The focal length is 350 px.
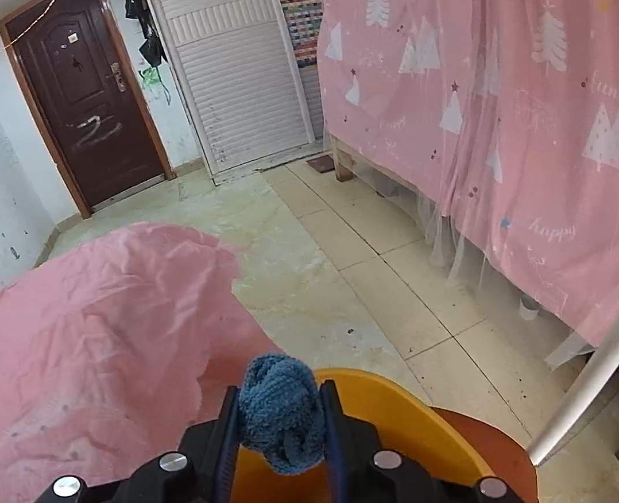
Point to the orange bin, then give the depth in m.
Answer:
(403, 427), 0.256 m

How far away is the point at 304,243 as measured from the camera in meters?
1.64

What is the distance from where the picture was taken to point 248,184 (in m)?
2.36

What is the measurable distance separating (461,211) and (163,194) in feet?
7.35

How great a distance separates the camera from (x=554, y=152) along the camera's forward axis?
2.483 feet

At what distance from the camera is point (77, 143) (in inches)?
94.94

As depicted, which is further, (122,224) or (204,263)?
(122,224)

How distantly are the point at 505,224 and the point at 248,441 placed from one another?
102.0 centimetres

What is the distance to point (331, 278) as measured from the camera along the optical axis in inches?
55.40

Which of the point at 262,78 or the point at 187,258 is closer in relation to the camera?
the point at 187,258

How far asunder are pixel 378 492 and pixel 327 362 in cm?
105.2

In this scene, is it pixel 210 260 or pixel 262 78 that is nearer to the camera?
pixel 210 260

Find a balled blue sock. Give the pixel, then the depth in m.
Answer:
(280, 413), 0.098 m

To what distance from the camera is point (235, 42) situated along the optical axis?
1993 millimetres

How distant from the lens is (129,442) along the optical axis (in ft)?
0.48

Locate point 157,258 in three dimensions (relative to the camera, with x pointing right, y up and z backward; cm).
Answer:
(-13.0, -0.3, -28.2)

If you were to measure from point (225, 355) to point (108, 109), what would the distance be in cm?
289.0

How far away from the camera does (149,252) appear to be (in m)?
0.28

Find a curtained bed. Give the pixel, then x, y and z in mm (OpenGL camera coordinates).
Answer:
(535,117), at (627, 395, -785)

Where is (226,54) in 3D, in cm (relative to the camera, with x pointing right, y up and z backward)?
(-50.3, 131.9, -201.4)
